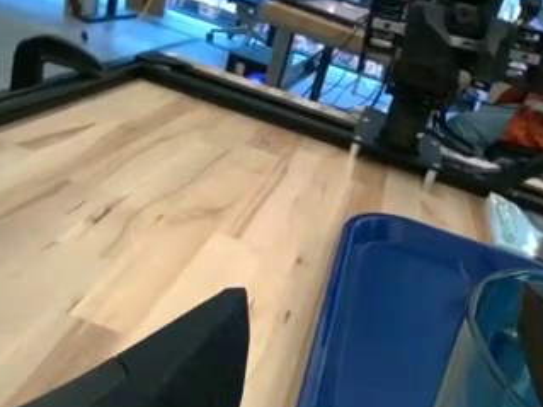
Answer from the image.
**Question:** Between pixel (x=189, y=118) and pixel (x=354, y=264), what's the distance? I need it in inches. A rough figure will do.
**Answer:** ~13 inches

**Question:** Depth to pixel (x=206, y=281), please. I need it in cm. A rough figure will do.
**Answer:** ~40 centimetres

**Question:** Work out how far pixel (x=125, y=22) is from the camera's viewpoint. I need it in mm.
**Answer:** ~4292 millimetres

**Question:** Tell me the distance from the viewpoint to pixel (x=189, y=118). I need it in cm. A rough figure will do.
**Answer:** ~69 centimetres

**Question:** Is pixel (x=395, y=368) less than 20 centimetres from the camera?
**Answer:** No

